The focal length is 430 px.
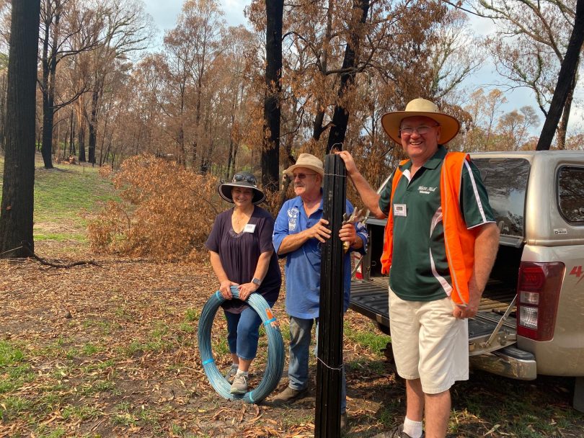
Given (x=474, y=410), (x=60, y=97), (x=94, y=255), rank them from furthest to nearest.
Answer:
(x=60, y=97) > (x=94, y=255) > (x=474, y=410)

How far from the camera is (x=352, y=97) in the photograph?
9.65 meters

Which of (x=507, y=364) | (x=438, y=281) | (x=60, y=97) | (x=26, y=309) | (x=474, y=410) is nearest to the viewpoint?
(x=438, y=281)

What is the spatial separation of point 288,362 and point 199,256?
550 centimetres

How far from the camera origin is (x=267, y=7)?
10.2 m

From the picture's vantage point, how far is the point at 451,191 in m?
2.31

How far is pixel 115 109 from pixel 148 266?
1658 inches

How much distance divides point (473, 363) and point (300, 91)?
756 centimetres

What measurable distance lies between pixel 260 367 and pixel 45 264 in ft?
18.7

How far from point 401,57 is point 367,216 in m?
6.67

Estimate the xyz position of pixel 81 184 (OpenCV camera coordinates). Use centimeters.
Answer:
(-1237, -202, 2505)

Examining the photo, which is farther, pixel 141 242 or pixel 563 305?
pixel 141 242

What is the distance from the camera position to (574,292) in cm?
291

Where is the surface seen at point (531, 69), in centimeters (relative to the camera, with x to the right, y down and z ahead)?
(1172, -731, 2080)

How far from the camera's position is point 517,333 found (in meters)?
2.94

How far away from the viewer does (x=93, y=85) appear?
34938 mm

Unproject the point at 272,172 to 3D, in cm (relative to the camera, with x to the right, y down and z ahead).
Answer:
(-47, -114, 1039)

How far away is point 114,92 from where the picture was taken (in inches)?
1683

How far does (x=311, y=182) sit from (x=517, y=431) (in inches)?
94.5

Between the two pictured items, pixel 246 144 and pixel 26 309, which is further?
pixel 246 144

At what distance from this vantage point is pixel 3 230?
8.06 meters

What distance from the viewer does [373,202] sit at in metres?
2.91
